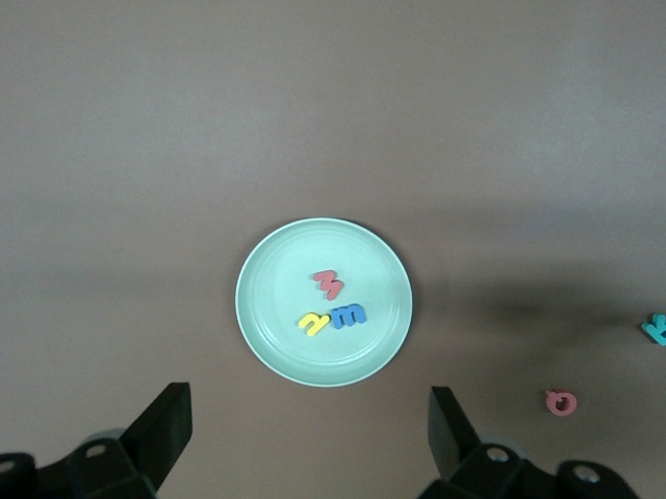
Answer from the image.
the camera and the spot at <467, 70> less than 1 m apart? Yes.
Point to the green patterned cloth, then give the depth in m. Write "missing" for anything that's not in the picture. missing
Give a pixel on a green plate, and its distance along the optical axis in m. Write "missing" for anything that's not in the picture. <266, 343>, 0.48 m
